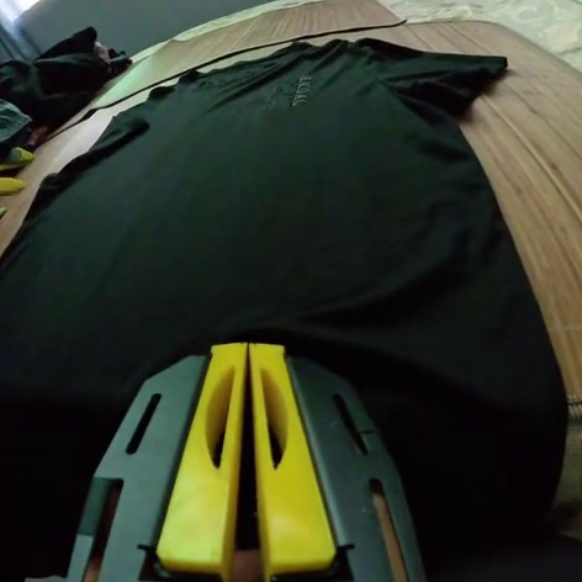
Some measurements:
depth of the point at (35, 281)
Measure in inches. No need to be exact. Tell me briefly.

The camera sees the point at (35, 281) at a depth of 13 in.

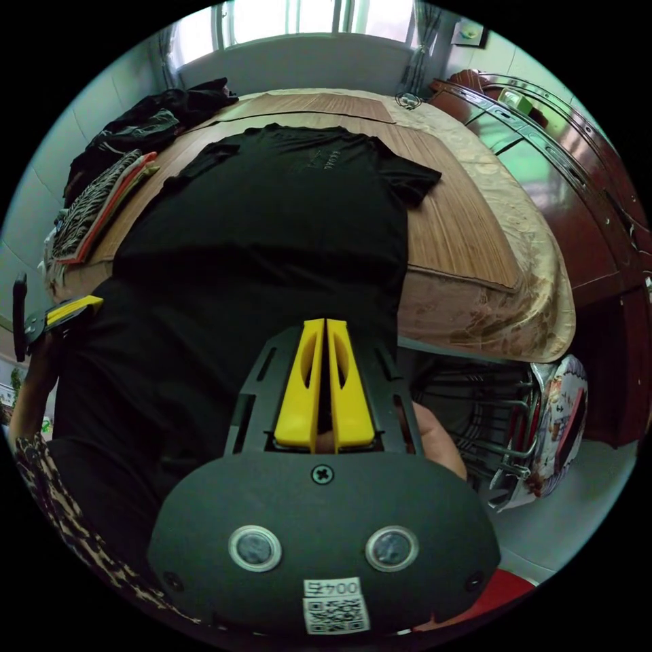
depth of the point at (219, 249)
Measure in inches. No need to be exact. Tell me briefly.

The camera sees the point at (219, 249) at a depth of 10 in.

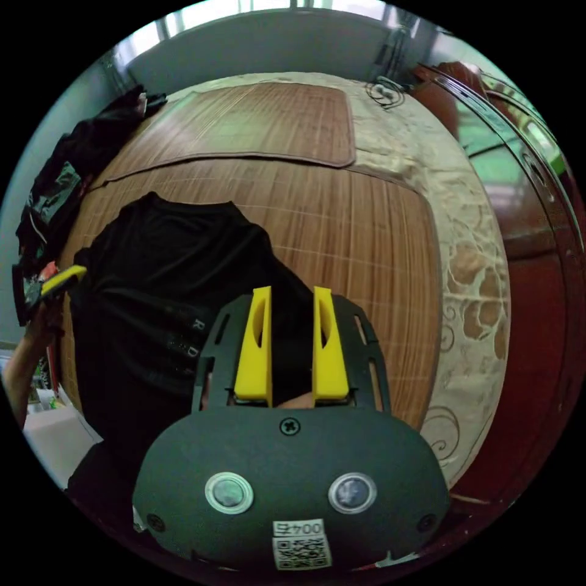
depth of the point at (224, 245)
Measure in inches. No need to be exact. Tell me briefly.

The camera sees the point at (224, 245) at a depth of 9 in.

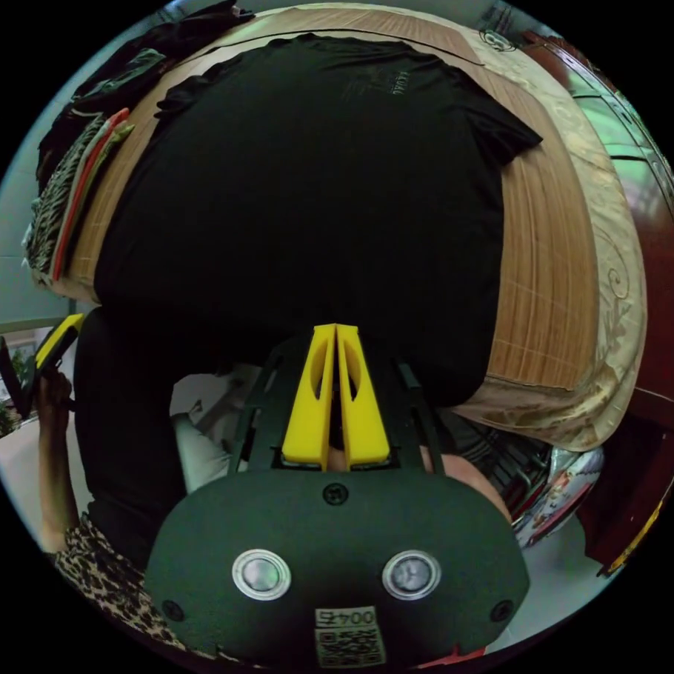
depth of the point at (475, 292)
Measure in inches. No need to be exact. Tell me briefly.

The camera sees the point at (475, 292) at a depth of 7 in.

